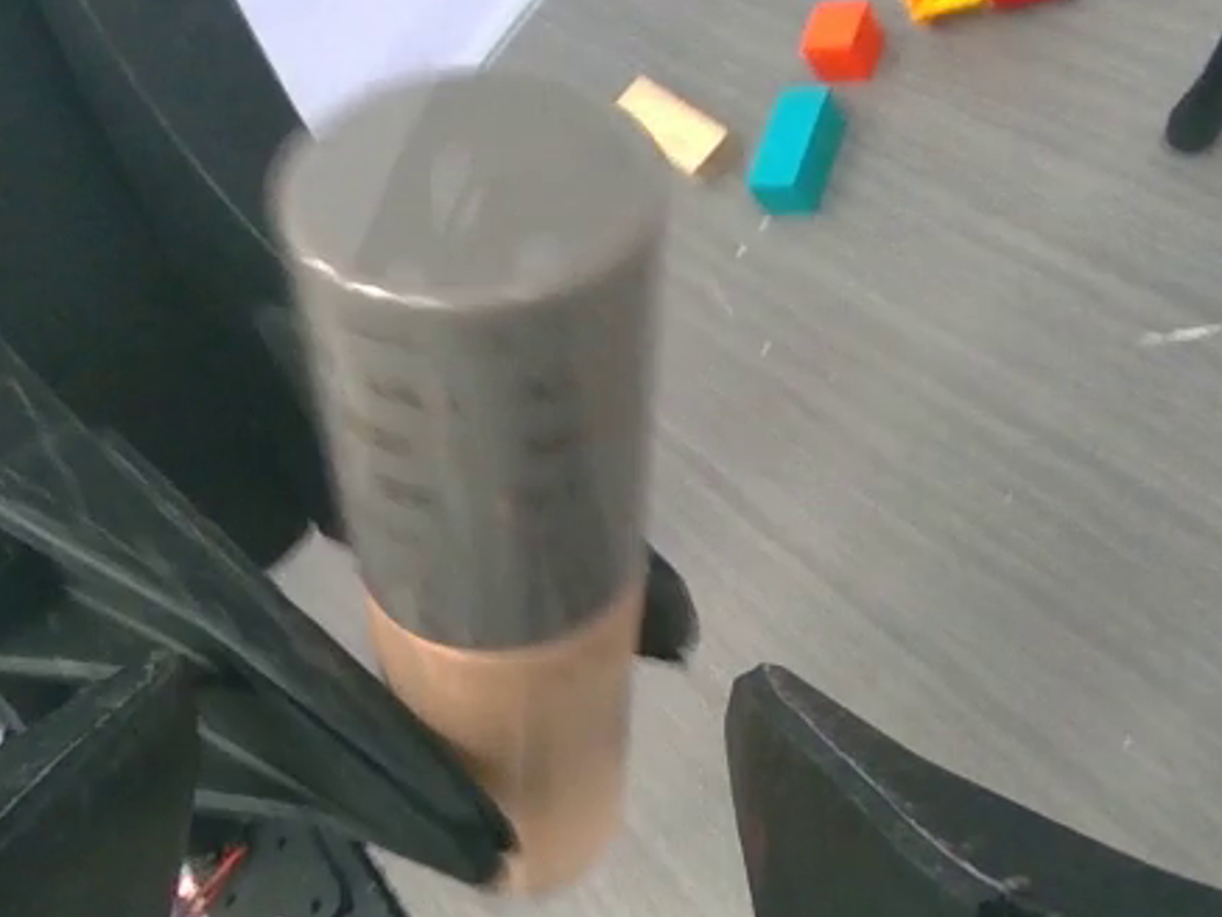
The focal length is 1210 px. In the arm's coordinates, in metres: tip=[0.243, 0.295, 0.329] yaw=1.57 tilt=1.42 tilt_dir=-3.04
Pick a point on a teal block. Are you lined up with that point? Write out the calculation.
Teal block: pixel (798, 143)
Spot straight below the gripper: (458, 689)
Gap right in the picture ≈ -0.012 m (measured parallel to the ground, though from here the point appears right of the landing spot)
Gap up in the picture ≈ 0.345 m
Picture right, in the arm's axes = (cos(yaw), sin(yaw)) = (cos(1.57), sin(1.57)) = (0.001, 1.000)
Picture up, in the arm's axes = (-sin(yaw), cos(yaw)) = (-1.000, 0.001)
Move = gap right · picture right + gap up · picture up = -0.012 · (0.001, 1.000) + 0.345 · (-1.000, 0.001) = (-0.345, -0.012) m
Goal = tip + move = (0.243, 0.295) + (-0.345, -0.012) = (-0.102, 0.283) m
Length of the move = √((-0.345)² + (-0.012)²) = 0.345 m
Lined up (within 0.02 m)? 0.345 ≥ 0.02, so no
